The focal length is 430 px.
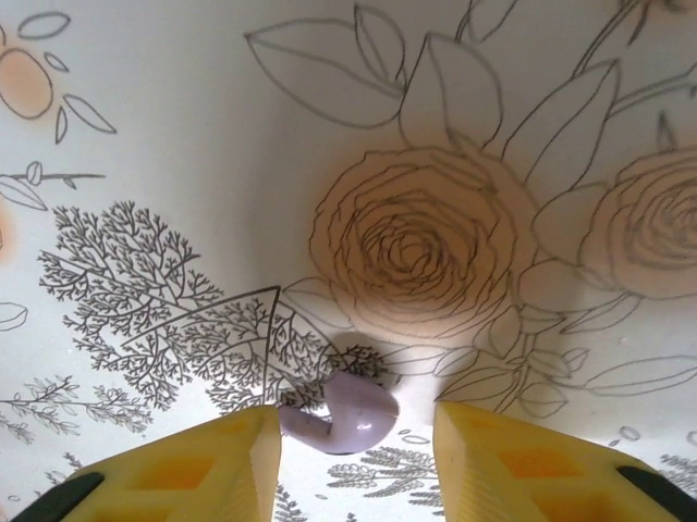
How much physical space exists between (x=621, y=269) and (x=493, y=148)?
0.030 m

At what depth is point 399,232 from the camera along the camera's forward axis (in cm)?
7.6

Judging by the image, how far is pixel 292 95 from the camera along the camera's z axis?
0.223 ft

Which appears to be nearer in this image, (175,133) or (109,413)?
(175,133)

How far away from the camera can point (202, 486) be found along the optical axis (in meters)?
0.060

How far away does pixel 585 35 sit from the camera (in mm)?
56

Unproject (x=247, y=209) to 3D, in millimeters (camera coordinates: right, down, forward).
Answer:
(-19, -10, 80)

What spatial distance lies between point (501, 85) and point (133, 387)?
113 mm

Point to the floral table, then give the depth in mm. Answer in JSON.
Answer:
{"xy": [163, 131], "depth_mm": 76}

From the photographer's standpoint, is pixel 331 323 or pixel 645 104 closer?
pixel 645 104

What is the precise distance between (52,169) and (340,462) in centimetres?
9.5

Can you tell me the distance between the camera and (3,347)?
0.387 ft

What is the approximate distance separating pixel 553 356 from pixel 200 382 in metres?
0.082

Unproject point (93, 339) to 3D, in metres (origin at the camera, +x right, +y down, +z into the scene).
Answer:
(-0.066, 0.020, 0.108)

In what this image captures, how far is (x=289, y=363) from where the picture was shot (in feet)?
0.319

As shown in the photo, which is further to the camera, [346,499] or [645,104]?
[346,499]

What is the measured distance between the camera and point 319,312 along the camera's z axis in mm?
88

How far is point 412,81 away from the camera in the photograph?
6.3cm
